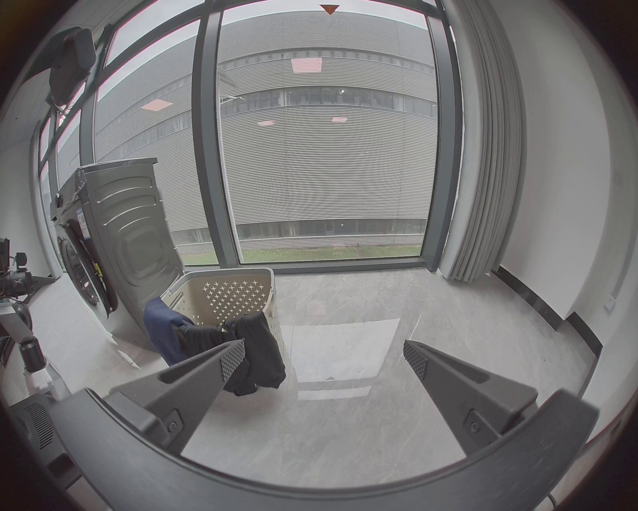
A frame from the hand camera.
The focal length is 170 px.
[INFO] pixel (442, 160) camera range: 88.5 cm
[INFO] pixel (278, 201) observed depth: 105.0 cm
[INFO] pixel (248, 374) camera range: 38.9 cm
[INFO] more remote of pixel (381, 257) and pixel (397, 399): pixel (381, 257)
